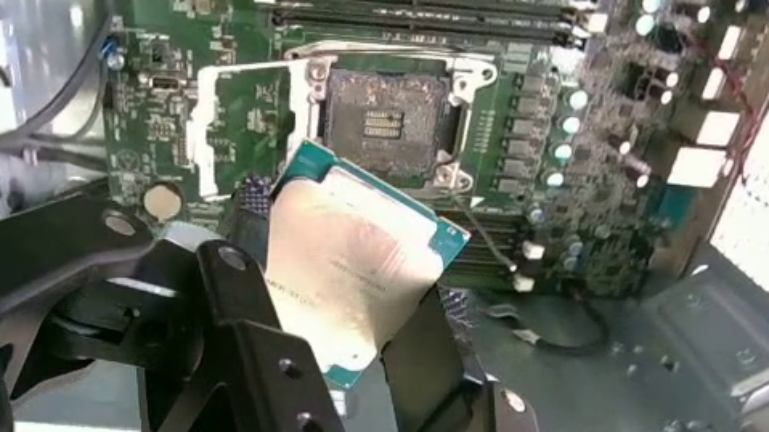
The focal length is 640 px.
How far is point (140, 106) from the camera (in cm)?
32.4
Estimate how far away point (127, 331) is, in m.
0.10
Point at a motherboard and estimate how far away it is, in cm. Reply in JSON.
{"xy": [537, 82], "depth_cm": 30.4}
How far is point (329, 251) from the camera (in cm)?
14.5
